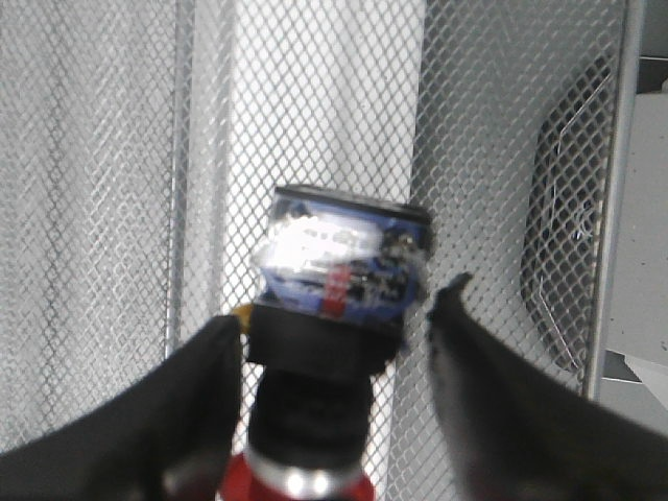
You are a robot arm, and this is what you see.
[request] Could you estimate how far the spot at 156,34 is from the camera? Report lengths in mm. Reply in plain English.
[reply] The spot at 156,34 sits about 205 mm away.
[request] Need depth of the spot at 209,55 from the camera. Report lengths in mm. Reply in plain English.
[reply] I'd estimate 240 mm.
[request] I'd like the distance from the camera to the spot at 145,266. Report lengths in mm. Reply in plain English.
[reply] About 236 mm.
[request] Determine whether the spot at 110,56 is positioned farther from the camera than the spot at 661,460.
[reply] yes
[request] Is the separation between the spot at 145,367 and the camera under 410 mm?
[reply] yes
